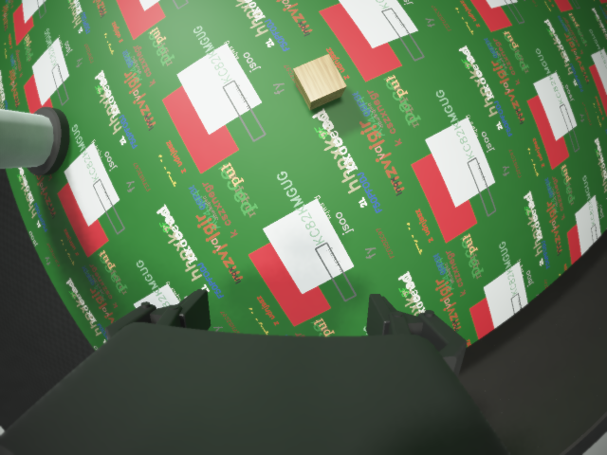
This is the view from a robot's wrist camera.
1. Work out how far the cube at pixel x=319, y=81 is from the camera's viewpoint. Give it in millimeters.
236 millimeters or so.
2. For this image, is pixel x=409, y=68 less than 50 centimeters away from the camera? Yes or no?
yes
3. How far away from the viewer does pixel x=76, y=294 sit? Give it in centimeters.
It's roughly 31.0 centimeters from the lens.
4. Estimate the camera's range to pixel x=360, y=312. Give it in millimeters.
Looks like 312 millimeters.
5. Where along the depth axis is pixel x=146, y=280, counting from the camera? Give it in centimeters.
That's 30.5 centimeters.
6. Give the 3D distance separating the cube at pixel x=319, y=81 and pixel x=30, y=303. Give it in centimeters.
It's about 199.3 centimeters.
